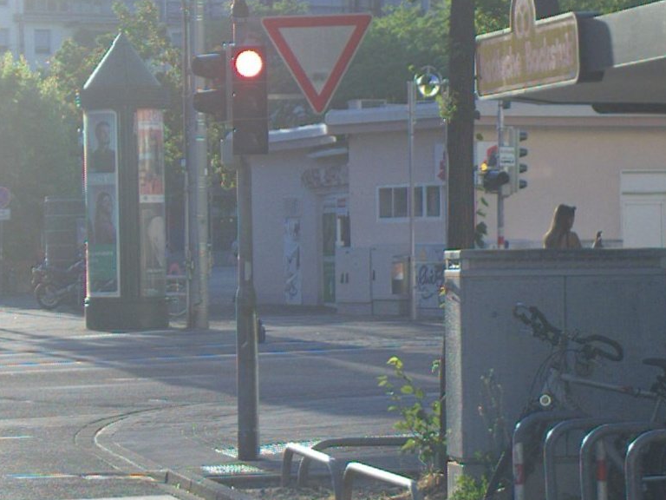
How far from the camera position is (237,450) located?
2327cm

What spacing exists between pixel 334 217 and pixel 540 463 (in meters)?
53.4

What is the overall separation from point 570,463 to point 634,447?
1.15m

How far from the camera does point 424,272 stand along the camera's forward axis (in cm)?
5401

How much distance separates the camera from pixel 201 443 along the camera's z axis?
24.3 metres

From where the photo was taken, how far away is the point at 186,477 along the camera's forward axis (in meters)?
21.2

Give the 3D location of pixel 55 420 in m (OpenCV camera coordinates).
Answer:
(-2.56, 1.56, 27.23)

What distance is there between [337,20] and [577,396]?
7601mm

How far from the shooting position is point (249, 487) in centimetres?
1943

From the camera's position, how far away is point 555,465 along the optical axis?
14907mm

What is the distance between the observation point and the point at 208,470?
21.1 m

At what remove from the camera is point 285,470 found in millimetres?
20705

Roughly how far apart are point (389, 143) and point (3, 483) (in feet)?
124

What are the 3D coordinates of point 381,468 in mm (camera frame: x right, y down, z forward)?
(338, 1501, 20626)

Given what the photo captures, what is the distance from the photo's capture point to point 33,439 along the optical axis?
82.9ft

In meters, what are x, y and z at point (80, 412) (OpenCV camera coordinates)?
(-2.47, 1.58, 28.88)
